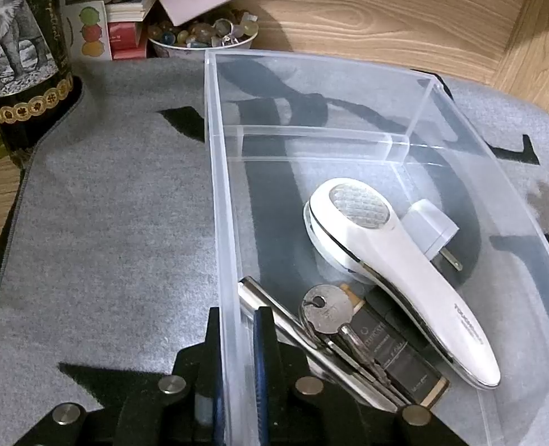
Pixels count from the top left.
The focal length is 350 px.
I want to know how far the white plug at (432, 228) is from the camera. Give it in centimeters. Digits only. 17.4
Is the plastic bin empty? No, it has several things inside.
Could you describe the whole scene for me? A see-through bin stands on a grey cloth-like mat with black markings, on top of a wooden surface. Inside it are a glossy white handheld device, a white plug, and a jumble of metal and dark items. Behind it are a bowl of small round things and a dark container with a gold-coloured band, while black gripper fingers reach in from the bottom.
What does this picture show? A clear plastic bin holding a white handheld device, a white plug and some metal items sits on a grey mat, with dark gripper fingers at its near edge.
